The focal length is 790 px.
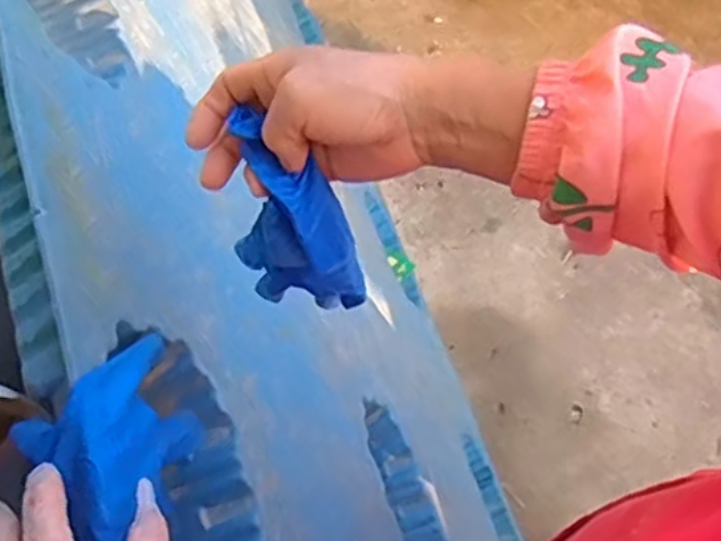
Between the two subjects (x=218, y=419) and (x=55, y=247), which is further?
(x=218, y=419)

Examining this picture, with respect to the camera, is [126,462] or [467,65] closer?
[467,65]

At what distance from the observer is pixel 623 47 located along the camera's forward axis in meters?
0.344

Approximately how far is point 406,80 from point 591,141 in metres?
0.091

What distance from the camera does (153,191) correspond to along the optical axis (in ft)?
2.073

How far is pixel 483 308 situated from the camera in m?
1.418

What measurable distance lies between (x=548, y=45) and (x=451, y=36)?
0.213 meters

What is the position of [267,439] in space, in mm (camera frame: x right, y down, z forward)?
(-73, 132, 618)

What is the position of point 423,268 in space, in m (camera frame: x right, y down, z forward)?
(0.115, -0.004, 1.439)

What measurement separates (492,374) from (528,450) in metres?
0.141

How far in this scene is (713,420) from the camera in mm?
1358

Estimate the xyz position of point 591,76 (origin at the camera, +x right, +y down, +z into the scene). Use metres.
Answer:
(0.099, -0.083, 0.338)

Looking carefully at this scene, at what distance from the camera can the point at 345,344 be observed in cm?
89.2

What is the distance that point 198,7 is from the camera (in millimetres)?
962

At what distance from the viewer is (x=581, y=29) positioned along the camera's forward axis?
5.330 feet

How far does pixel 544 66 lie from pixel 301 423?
0.429 m

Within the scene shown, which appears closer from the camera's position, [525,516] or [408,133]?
[408,133]

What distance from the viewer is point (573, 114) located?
340 millimetres

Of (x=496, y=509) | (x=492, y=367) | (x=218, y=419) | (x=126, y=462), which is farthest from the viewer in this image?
(x=492, y=367)

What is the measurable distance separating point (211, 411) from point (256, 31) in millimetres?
747

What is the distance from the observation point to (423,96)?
0.367 m

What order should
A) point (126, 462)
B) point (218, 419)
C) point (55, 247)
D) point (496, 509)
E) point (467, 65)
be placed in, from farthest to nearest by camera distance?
point (496, 509) → point (218, 419) → point (55, 247) → point (126, 462) → point (467, 65)

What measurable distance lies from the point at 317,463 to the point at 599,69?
1.488ft
